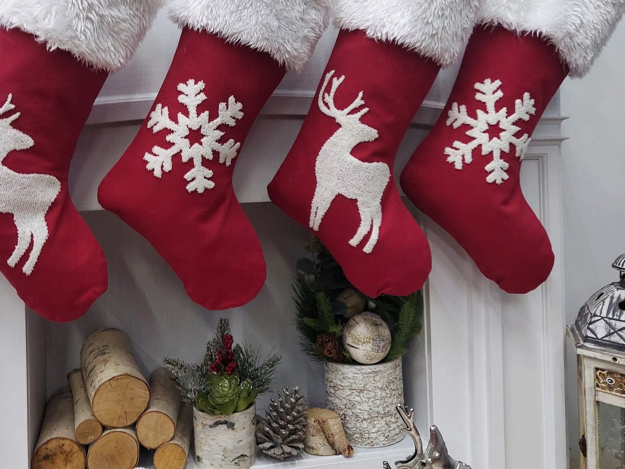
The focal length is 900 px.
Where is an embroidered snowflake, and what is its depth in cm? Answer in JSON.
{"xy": [183, 136], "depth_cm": 108.4}
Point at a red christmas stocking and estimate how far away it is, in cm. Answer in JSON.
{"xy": [41, 107], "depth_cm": 103.5}
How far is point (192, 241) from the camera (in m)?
1.096
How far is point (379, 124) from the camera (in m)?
1.135
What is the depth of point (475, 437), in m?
1.232
